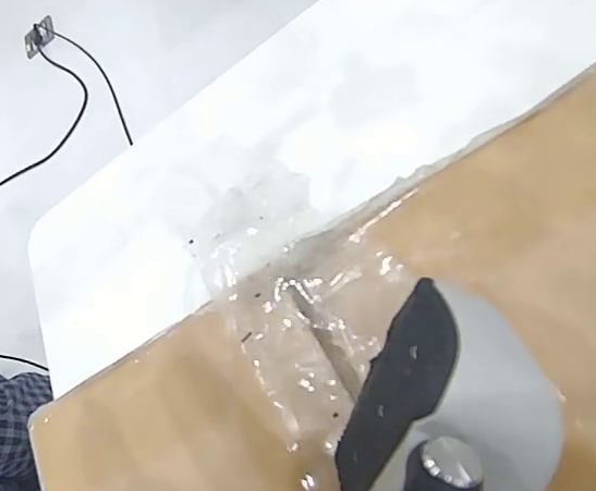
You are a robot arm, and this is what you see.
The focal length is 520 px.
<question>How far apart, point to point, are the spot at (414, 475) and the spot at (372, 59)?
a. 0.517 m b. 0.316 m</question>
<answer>b. 0.316 m</answer>
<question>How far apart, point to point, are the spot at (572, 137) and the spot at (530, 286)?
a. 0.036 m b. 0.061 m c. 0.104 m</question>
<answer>a. 0.036 m</answer>
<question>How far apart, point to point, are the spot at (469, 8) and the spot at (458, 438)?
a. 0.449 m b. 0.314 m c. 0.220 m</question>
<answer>b. 0.314 m</answer>
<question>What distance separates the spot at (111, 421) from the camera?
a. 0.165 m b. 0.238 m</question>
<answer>a. 0.165 m</answer>
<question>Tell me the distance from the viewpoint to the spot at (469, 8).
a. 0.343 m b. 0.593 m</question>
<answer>a. 0.343 m</answer>
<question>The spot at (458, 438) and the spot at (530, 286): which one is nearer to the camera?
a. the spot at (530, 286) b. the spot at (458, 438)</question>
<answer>b. the spot at (458, 438)</answer>
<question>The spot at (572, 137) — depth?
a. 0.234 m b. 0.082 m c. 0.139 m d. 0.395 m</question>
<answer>c. 0.139 m</answer>
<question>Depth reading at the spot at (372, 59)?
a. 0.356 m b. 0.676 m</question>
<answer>a. 0.356 m</answer>
